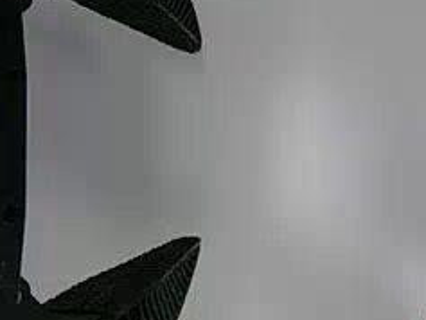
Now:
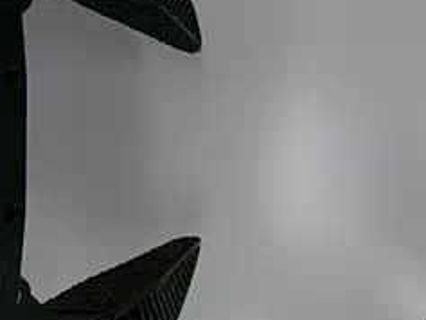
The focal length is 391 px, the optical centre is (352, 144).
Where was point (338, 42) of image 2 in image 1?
[333, 4]
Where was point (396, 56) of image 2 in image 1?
[393, 22]
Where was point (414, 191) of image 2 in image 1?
[416, 164]
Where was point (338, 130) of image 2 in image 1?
[336, 96]
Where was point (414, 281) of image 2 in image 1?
[418, 258]
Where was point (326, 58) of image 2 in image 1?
[321, 21]
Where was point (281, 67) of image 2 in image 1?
[276, 28]
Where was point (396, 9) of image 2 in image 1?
out of view
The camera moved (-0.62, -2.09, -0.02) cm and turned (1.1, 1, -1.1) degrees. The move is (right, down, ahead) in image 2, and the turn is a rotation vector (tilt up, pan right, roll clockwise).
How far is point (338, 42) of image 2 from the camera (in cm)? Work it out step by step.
Match in image 1: (333, 4)
Lens distortion: small
Corrected for the turn = (333, 4) rotated by (-1.1, -1, 1.1) degrees = (329, 12)
Parallax in y = 12 - 42 = -30 px
Pixels from centre = 12 - 144 = -132 px
Depth = (focal length * move down - pixels from centre * move ahead) / parallax = (391 * (-2.09) - (-132) * (-0.02)) / (-30) = (-817.19 - 2.64) / (-30) = -819.83 / (-30) = 27.3 cm
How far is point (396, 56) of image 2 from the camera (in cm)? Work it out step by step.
Match in image 1: (393, 22)
Lens distortion: small
Corrected for the turn = (393, 22) rotated by (-1.1, -1, 1.1) degrees = (388, 31)
Parallax in y = 31 - 56 = -25 px
Pixels from centre = 31 - 144 = -113 px
Depth = (focal length * move down - pixels from centre * move ahead) / parallax = (391 * (-2.09) - (-113) * (-0.02)) / (-25) = (-817.19 - 2.26) / (-25) = -819.45 / (-25) = 32.8 cm
